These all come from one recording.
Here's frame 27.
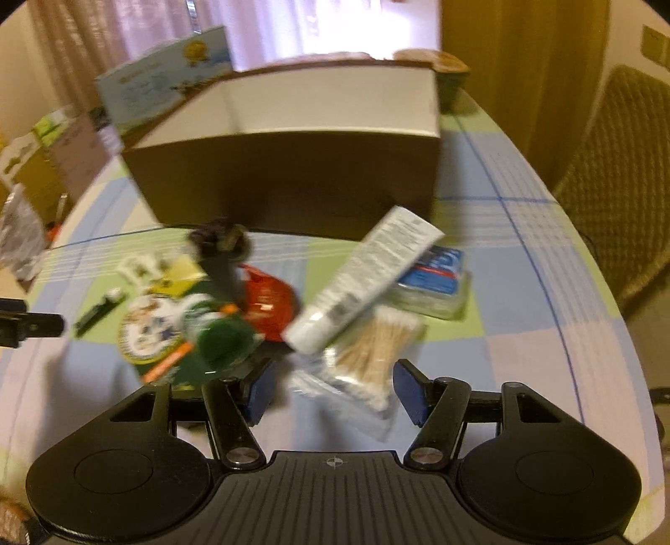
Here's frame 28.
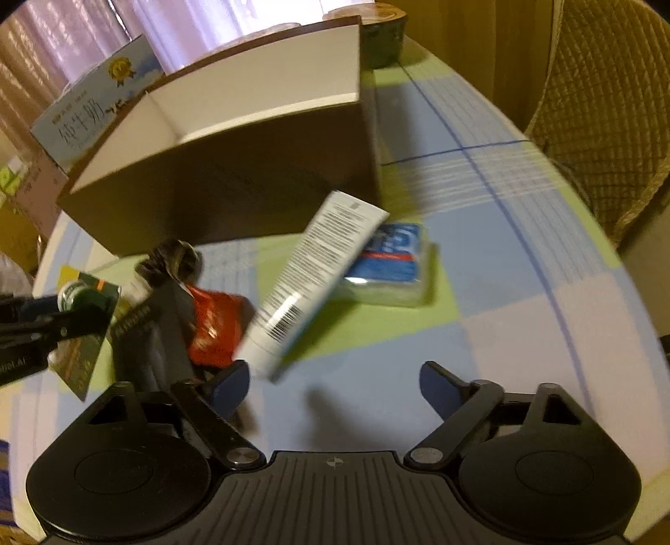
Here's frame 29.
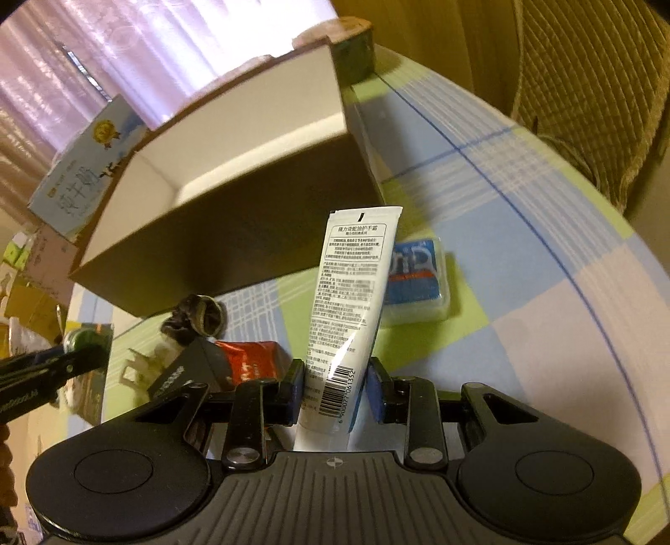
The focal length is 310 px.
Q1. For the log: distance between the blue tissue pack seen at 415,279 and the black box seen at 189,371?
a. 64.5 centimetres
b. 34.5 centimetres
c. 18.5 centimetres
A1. c

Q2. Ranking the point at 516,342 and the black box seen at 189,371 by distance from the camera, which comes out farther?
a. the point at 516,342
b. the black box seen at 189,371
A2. b

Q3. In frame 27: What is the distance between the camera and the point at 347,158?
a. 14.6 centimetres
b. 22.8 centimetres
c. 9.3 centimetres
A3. b

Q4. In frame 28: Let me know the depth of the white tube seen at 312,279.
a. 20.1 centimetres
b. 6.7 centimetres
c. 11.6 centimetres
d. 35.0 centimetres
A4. a

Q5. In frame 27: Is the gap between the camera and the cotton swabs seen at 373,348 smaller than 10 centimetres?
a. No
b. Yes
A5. a

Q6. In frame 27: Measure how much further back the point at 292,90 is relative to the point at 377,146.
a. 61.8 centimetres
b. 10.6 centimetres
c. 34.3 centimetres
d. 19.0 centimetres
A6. d

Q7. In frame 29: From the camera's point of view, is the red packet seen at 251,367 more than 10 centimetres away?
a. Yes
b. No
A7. a

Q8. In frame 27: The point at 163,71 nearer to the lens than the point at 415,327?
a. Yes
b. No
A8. b

